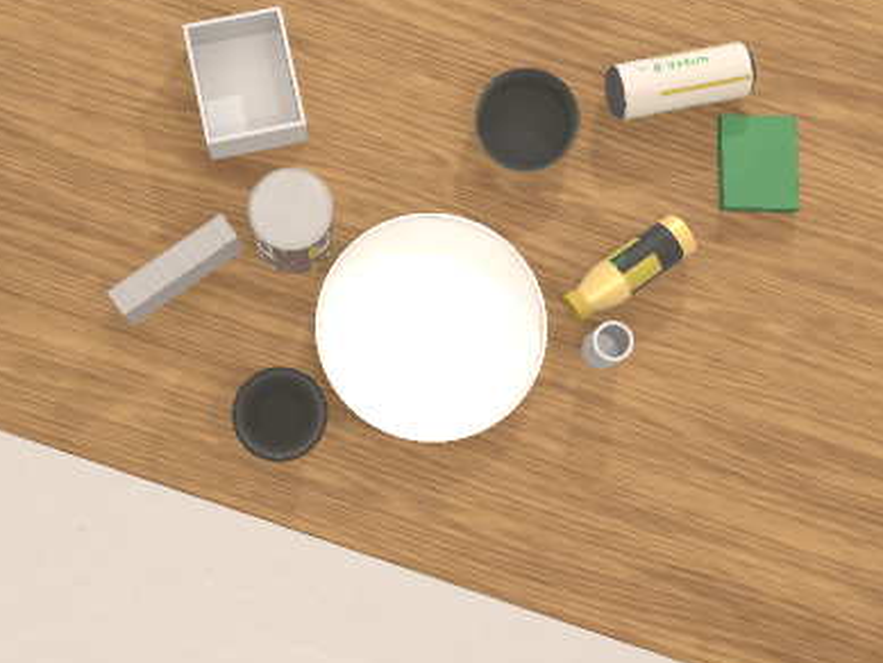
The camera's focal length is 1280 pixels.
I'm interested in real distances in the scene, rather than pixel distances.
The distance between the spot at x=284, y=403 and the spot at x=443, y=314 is 171 millimetres.
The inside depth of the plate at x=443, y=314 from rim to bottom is 19 millimetres.
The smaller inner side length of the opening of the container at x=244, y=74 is 86 millimetres.
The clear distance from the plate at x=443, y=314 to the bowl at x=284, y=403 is 17 millimetres.
